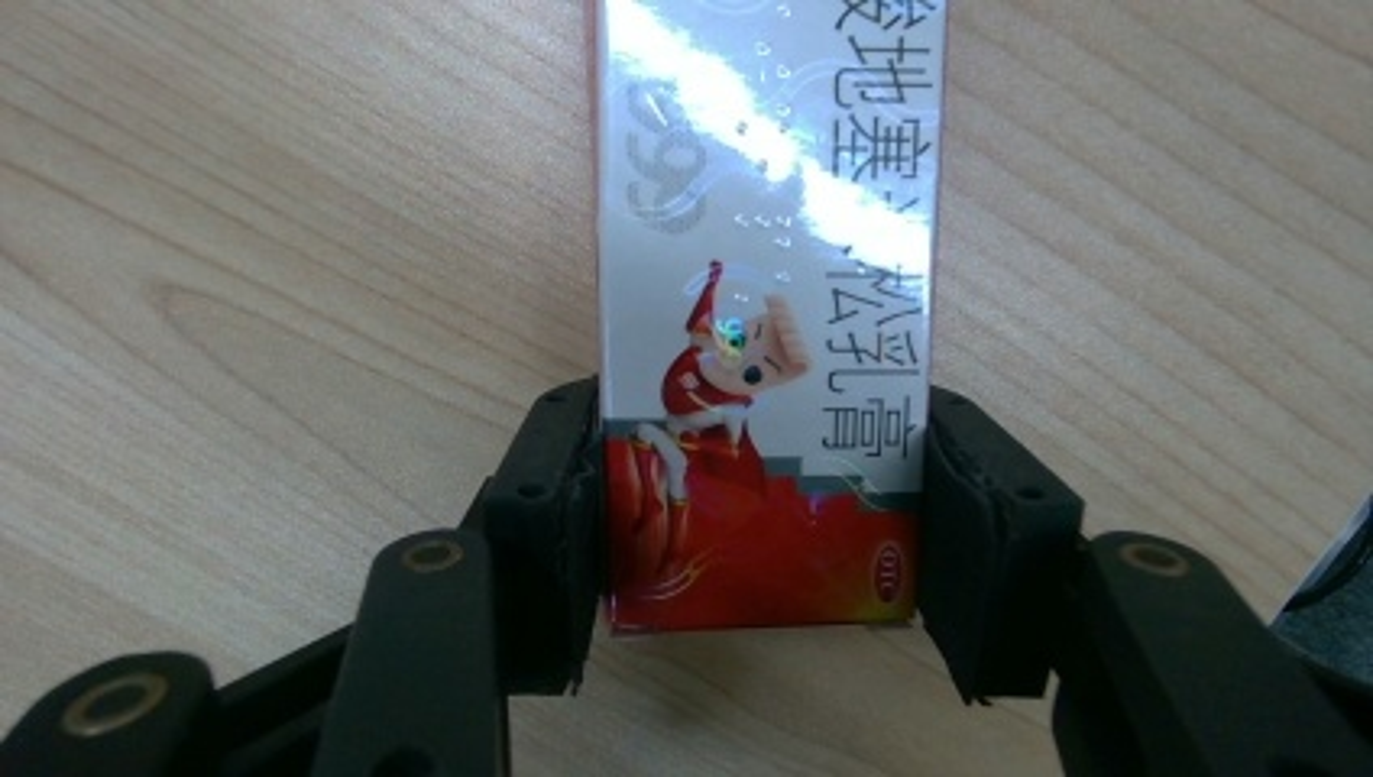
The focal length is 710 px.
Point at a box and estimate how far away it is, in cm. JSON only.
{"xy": [769, 98], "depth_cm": 7.7}
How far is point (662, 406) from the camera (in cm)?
8.3
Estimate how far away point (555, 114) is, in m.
0.10
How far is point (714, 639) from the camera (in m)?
0.12
